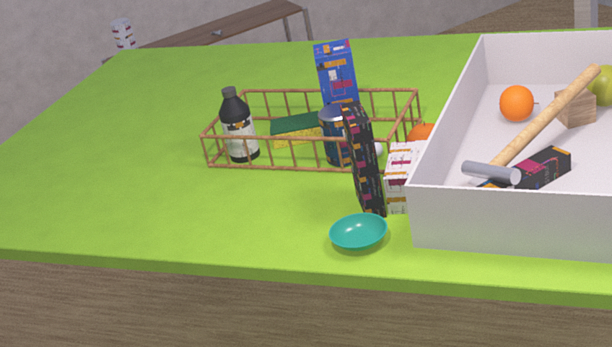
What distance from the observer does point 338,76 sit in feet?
5.112

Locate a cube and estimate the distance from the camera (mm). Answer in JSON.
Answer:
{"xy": [579, 110], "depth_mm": 1498}

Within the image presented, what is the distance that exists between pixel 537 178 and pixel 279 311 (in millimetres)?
1474

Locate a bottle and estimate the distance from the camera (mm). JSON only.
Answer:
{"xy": [237, 125], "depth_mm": 1608}

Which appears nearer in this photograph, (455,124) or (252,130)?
(455,124)

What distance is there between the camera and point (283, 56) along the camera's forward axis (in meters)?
2.130

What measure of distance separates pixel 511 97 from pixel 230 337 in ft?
4.656

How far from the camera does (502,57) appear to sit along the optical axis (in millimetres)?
1695

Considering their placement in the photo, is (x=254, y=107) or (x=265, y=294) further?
(x=265, y=294)

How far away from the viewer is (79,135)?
6.346 feet

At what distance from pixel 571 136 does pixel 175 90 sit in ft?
3.388

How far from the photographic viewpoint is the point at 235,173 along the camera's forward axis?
162.1 centimetres

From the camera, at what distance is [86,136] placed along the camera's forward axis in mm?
1922

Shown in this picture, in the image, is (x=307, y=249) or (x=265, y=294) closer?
(x=307, y=249)

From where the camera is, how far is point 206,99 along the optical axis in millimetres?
1976

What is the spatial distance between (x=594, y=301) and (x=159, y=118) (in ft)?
3.801

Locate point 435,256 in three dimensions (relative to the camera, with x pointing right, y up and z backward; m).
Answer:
(0.207, -0.132, -1.261)

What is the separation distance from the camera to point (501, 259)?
1224mm

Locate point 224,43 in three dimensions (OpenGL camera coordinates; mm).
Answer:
(-406, 642, -3916)
